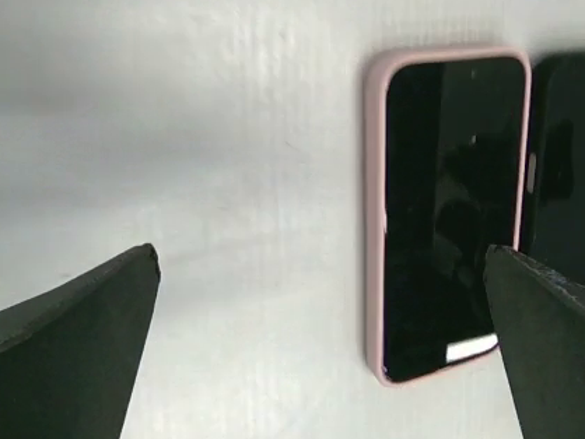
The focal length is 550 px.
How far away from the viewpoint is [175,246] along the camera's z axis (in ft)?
0.67

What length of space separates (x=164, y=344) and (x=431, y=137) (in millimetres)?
133

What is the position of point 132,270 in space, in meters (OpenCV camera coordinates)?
(-0.038, 0.012, 0.133)

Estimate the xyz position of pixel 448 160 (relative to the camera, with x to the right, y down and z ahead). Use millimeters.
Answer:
(66, -25, 228)

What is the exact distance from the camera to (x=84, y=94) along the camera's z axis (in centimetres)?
17.6

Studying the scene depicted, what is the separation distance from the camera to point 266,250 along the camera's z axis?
21.8 centimetres

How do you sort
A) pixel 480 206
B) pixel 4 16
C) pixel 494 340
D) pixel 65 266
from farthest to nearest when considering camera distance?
pixel 494 340
pixel 480 206
pixel 65 266
pixel 4 16

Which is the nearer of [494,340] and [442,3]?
[442,3]

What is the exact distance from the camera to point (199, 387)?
8.95 inches

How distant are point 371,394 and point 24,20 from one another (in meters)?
0.21

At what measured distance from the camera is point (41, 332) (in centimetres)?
9.3

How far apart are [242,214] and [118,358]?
9.3 centimetres

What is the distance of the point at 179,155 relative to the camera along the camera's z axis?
0.19 metres

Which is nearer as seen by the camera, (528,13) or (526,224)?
(528,13)

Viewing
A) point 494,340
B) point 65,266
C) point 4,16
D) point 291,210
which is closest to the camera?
point 4,16

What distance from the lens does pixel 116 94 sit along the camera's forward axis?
179 millimetres

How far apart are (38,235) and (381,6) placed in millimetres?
146

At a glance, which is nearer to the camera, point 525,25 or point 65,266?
point 65,266

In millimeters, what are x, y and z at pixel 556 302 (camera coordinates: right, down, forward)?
(50, 16, 101)

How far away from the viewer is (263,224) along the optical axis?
214mm

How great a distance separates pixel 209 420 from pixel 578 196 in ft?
0.66

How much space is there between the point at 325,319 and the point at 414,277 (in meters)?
0.04

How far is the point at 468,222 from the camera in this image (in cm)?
24.4
